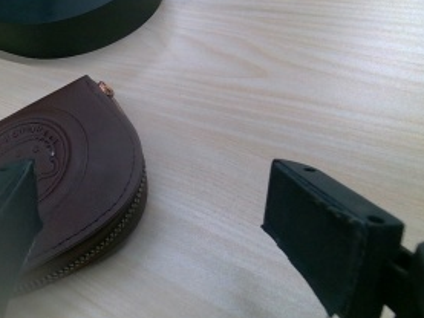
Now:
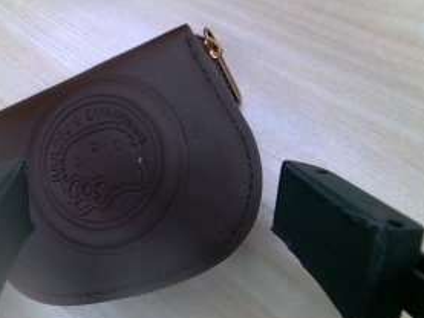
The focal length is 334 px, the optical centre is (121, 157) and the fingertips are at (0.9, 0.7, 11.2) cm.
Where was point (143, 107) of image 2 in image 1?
[56, 122]
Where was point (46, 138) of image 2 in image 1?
out of view
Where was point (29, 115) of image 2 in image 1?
out of view
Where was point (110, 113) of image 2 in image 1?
[32, 130]
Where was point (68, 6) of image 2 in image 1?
[8, 94]
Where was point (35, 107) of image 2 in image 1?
out of view
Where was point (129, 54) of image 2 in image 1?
[47, 95]
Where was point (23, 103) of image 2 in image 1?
out of view
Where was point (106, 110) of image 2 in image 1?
[28, 128]
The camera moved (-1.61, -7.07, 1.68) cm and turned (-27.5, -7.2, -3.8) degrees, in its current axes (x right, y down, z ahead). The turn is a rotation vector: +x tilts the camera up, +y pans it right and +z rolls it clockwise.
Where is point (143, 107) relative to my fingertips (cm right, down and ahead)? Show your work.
In image 1: (56, 122)
Lens distortion: small
Without the rotation = (56, 122) rotated by (27.5, 7.2, 3.8) degrees = (100, -65)
Shift in y = -65 - 107 = -172 px
Pixels from centre = -65 - 157 = -222 px
Depth = (focal length · move down - pixels from centre · move ahead) / shift = (334 · (-7.07) - (-222) · 1.68) / (-172) = (-2361.38 - (-372.96)) / (-172) = -1988.42 / (-172) = 11.6 cm
Right of the camera = (x - centre x) · depth / focal length = (143 - 121) · 11.6 / 334 = 0.8 cm
Down from the camera = (y - centre y) · depth / focal length = (107 - 157) · 11.6 / 334 = -1.7 cm
Offset = (right, down, depth) - fingertips = (0.8, -1.7, 11.6) - (0.9, 0.7, 11.2) = (-0.1, -2.4, 0.4) cm
Between the fingers? no
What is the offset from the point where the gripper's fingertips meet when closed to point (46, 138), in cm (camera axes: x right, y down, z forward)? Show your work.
In image 1: out of view, so can't triangulate
Depth ≈ 12.7 cm
Right of the camera = (x - centre x) · depth / focal length = (46 - 121) · 12.7 / 334 = -2.9 cm
Down from the camera = (y - centre y) · depth / focal length = (138 - 157) · 12.7 / 334 = -0.7 cm
Offset = (right, down, depth) - fingertips = (-2.9, -0.7, 12.7) - (0.9, 0.7, 11.2) = (-3.8, -1.4, 1.5) cm
Between the fingers? no
